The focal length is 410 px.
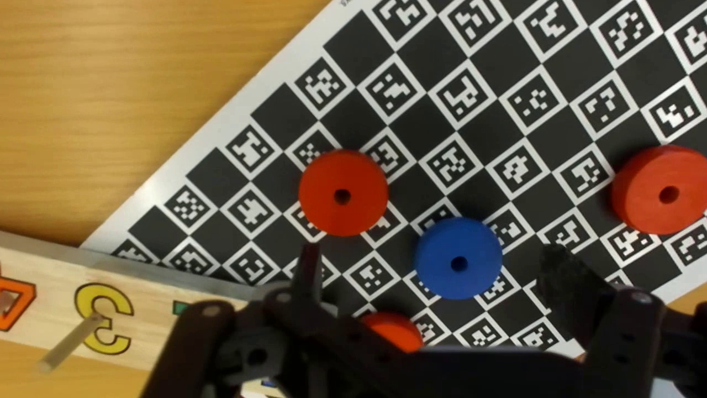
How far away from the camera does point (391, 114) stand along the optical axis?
164 mm

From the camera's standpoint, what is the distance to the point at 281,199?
0.582 ft

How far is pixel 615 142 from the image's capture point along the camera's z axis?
16.5cm

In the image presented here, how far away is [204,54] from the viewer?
0.533 feet

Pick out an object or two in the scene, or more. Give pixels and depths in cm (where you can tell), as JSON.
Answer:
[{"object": "small orange-red round disc", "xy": [394, 332]}, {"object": "small blue round disc", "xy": [459, 258], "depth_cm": 18.0}, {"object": "black-and-white chequered marker board", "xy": [500, 132], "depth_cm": 16.5}]

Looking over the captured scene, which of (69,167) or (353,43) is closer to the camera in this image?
(353,43)

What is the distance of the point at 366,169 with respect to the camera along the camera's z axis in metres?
0.161

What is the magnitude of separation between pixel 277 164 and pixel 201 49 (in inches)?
2.12

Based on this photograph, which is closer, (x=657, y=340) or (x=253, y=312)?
(x=657, y=340)

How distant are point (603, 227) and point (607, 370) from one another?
11.7 cm

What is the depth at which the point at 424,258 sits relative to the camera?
17.5cm

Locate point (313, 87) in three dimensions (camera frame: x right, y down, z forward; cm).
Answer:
(-1.7, -4.5, 16.1)

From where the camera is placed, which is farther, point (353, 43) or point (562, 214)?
point (562, 214)

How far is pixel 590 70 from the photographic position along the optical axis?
156 millimetres

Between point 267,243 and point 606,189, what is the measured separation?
0.490ft

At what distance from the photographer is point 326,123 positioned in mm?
166

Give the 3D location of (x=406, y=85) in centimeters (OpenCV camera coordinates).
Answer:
(2.0, -4.6, 16.0)

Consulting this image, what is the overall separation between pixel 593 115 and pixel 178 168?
173mm
